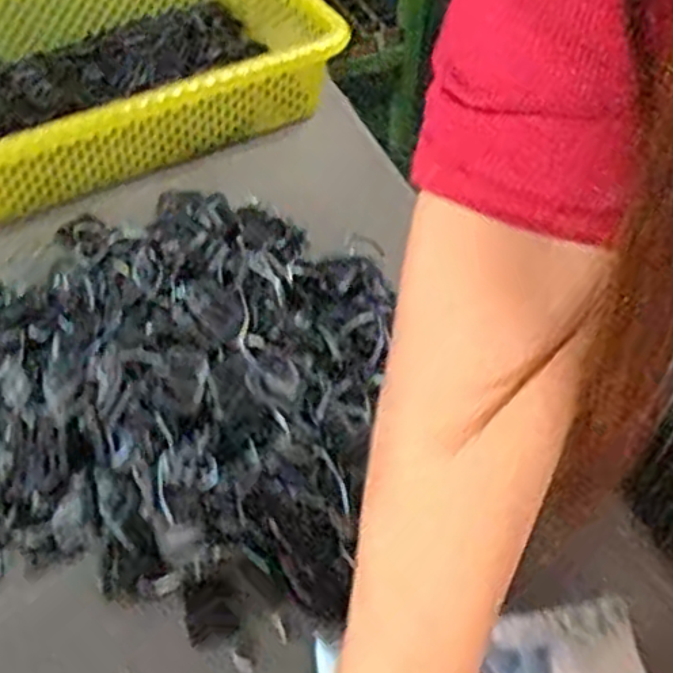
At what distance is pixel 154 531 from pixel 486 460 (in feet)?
0.845

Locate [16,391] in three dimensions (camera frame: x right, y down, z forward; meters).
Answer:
(-0.201, 0.035, 0.553)

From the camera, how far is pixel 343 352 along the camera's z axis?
588mm

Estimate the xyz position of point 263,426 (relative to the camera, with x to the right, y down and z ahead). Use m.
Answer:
(-0.043, 0.051, 0.521)

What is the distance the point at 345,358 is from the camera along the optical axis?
58.6 centimetres

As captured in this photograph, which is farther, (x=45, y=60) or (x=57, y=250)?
(x=45, y=60)

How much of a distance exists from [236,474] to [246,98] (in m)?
0.340

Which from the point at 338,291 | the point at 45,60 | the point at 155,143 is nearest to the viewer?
the point at 338,291

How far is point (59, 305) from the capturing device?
0.568m

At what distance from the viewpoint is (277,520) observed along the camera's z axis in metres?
0.507

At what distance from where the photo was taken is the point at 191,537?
504mm

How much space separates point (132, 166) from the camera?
706 millimetres

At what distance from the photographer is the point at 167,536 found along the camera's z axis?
1.661 feet

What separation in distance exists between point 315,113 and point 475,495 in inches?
20.19

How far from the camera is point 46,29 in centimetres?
79.9

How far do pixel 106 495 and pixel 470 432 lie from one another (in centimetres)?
28.1

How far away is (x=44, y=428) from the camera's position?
1.772 feet

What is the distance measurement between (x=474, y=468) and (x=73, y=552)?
0.288 meters

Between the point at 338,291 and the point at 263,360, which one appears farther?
the point at 338,291

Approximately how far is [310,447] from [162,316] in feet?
0.395

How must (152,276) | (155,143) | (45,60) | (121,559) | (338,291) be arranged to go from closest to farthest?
(121,559) → (152,276) → (338,291) → (155,143) → (45,60)

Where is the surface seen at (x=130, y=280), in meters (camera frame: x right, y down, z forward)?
(-0.133, -0.036, 0.564)

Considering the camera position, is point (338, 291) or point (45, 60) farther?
point (45, 60)
